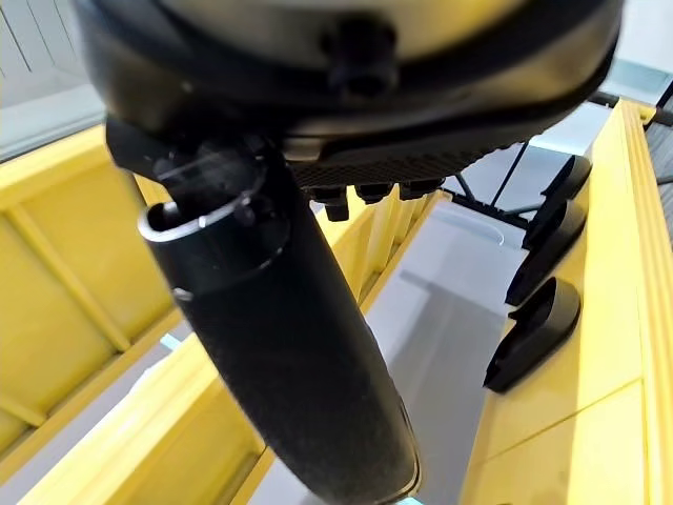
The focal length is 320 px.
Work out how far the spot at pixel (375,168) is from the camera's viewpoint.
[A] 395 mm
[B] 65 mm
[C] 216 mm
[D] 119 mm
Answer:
[B] 65 mm
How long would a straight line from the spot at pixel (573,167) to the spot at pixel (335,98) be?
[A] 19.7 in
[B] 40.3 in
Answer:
[B] 40.3 in
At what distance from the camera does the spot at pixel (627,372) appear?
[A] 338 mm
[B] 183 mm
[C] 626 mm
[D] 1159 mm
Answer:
[A] 338 mm
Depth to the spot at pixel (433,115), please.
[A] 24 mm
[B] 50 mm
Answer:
[B] 50 mm
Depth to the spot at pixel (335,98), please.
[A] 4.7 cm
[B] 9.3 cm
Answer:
[A] 4.7 cm
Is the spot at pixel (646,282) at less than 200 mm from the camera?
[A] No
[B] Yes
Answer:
[A] No
